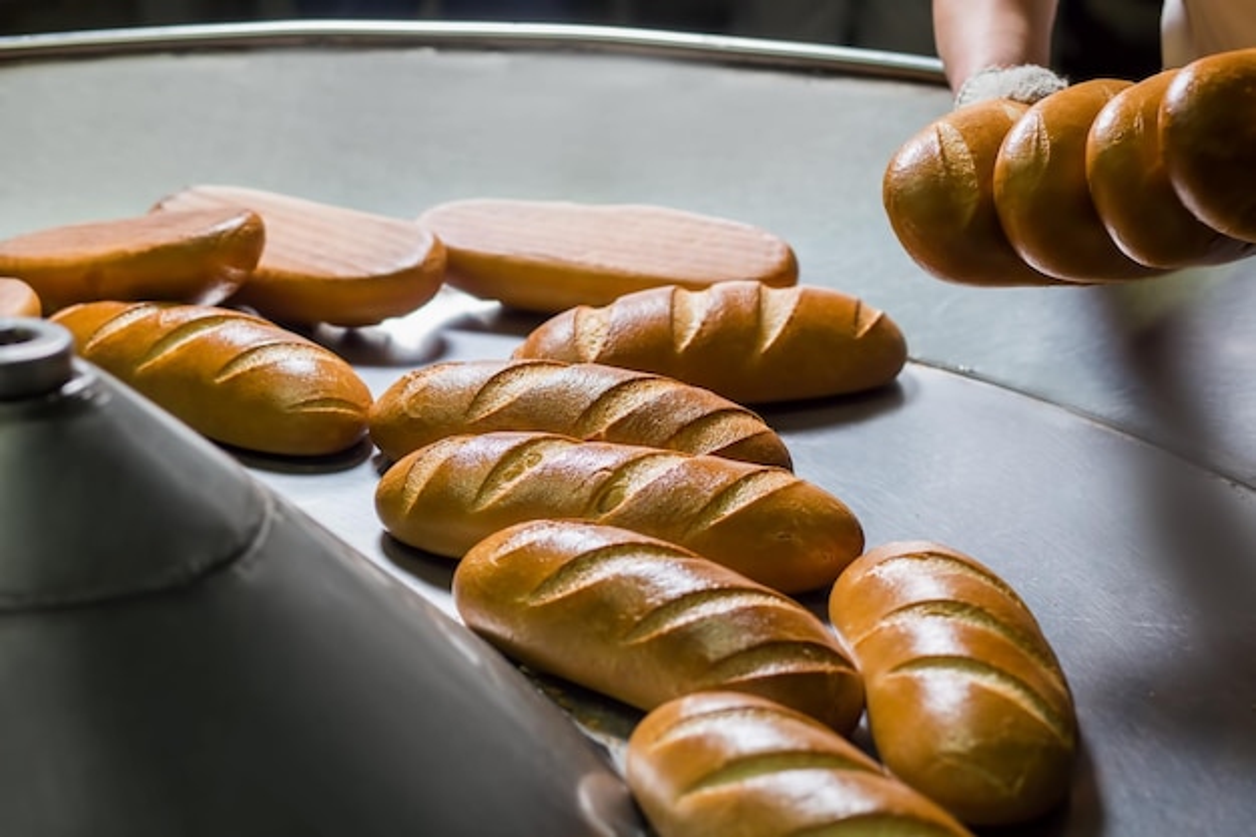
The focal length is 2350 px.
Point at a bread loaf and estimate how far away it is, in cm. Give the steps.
Location: (620, 496)
Edge pixels: (384, 476), (861, 532)
Span in pixels = sqrt((861 - 384)^2 + (532 - 476)^2) = 480 px
Physical span: about 25.0 cm
Distance from the camera = focal length * physical span / span in pixels = 2350 * 25.0 / 480 = 122.4 cm
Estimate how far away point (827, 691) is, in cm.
108.1
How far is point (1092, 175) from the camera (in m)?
1.13
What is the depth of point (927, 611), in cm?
112.0
